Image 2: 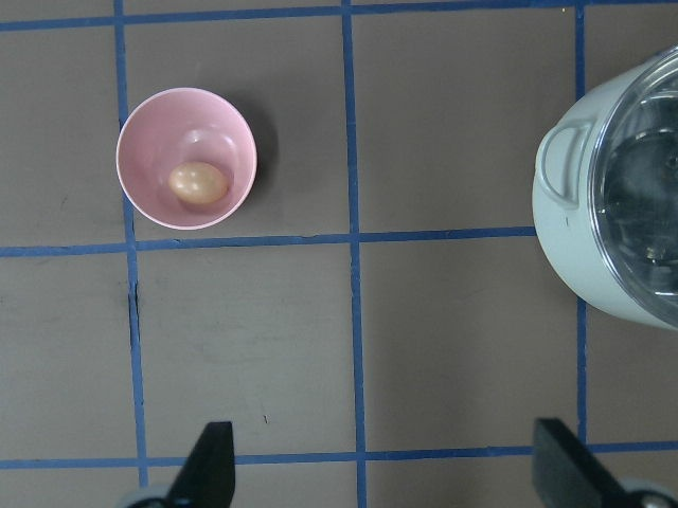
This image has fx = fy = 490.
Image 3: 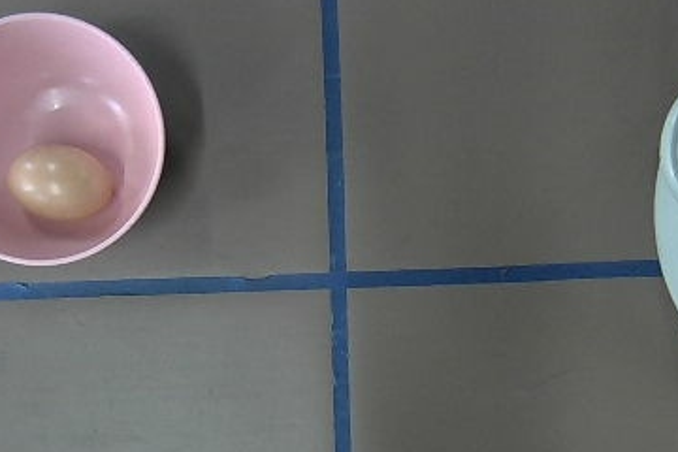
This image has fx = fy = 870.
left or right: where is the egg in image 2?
left
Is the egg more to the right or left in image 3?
left
